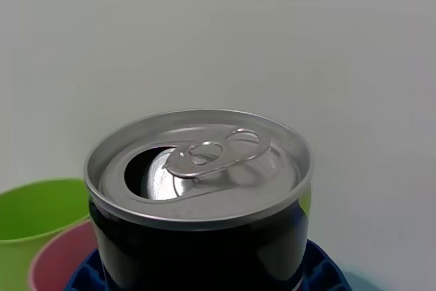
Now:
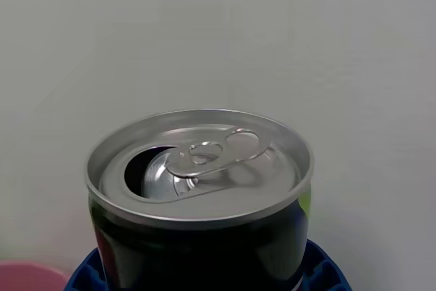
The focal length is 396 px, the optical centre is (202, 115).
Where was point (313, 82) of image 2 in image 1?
[363, 88]
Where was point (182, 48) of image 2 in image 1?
[281, 67]
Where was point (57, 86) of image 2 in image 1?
[195, 90]
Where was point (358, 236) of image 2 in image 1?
[391, 187]
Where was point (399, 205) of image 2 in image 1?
[416, 166]
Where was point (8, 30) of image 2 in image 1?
[165, 54]
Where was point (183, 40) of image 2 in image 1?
[282, 62]
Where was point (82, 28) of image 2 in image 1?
[217, 53]
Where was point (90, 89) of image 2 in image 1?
[218, 92]
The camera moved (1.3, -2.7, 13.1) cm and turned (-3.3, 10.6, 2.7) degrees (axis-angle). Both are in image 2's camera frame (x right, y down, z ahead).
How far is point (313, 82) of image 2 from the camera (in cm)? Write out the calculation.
Match in image 1: (363, 88)
Lens distortion: small
Without the rotation = (363, 88) rotated by (3.3, -10.6, -2.7) degrees = (282, 61)
Shift in x = 282 - 313 = -31 px
Pixels from centre = 282 - 202 = 80 px
Depth = (focal length × move right - pixels from centre × move ahead) / shift = (396 × 1.3 - 80 × 13.1) / (-31) = (514.8 - 1048) / (-31) = -533.2 / (-31) = 17.2 cm
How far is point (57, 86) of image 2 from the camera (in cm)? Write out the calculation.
Match in image 1: (195, 90)
Lens distortion: small
Without the rotation = (195, 90) rotated by (3.3, -10.6, -2.7) degrees = (119, 68)
Shift in x = 119 - 57 = 62 px
Pixels from centre = 119 - 202 = -83 px
Depth = (focal length × move right - pixels from centre × move ahead) / shift = (396 × 1.3 - (-83) × 13.1) / 62 = (514.8 - (-1087.3)) / 62 = 1602.1 / 62 = 25.8 cm
